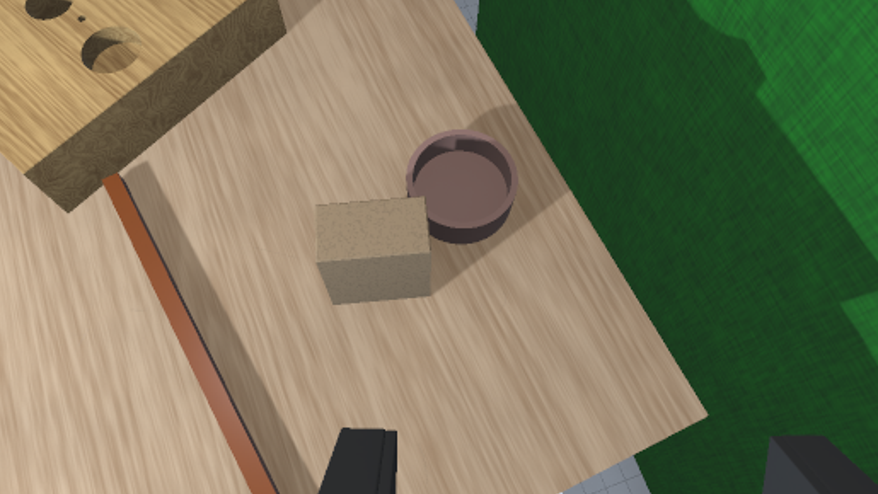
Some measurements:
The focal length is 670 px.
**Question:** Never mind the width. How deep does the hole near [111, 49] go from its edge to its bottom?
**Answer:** 1.5 cm.

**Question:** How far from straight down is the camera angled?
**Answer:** 22 degrees.

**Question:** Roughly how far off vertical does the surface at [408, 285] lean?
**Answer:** 0 degrees.

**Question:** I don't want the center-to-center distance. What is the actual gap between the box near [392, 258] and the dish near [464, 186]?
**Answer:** 0.8 cm.

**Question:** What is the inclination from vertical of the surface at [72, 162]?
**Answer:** 0 degrees.

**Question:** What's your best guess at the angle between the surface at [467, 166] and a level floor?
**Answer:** 0 degrees.

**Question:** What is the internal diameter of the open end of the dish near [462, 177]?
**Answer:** 5.7 cm.

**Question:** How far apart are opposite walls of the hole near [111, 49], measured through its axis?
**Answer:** 3.5 cm.

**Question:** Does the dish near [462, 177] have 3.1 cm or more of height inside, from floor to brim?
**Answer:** No.

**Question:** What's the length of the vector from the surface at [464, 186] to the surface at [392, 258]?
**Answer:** 9.9 cm.

